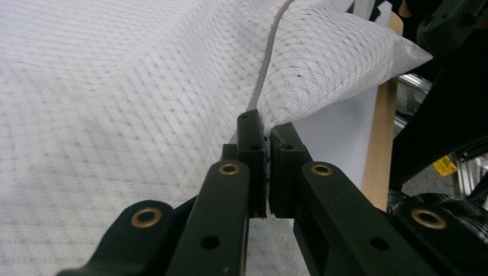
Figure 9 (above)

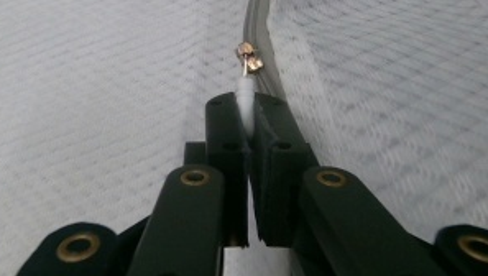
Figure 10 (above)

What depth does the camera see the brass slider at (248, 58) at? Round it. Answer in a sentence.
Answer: The brass slider at (248, 58) sits about 14 cm away.
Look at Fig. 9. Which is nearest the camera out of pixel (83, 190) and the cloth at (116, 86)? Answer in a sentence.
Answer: Pixel (83, 190) is in front.
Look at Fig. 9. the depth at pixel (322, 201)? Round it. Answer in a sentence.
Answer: I'd say 6 cm.
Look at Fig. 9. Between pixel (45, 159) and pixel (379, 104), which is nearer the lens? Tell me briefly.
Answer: pixel (45, 159)
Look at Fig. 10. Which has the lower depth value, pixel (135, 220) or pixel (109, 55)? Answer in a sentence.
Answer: Pixel (135, 220) is closest.
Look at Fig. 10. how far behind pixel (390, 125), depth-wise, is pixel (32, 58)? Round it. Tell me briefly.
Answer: 4 cm behind.
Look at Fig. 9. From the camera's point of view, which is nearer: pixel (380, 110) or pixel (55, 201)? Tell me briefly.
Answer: Pixel (55, 201), by the look of it.
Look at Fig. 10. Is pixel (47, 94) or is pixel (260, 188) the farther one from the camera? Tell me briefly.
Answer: pixel (47, 94)
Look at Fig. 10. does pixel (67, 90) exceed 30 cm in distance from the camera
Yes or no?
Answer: No.
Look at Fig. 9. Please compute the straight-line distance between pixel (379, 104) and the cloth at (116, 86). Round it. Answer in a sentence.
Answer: They're about 22 cm apart.
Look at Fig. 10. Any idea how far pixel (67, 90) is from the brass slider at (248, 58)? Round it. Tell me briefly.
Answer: 9 cm or so.
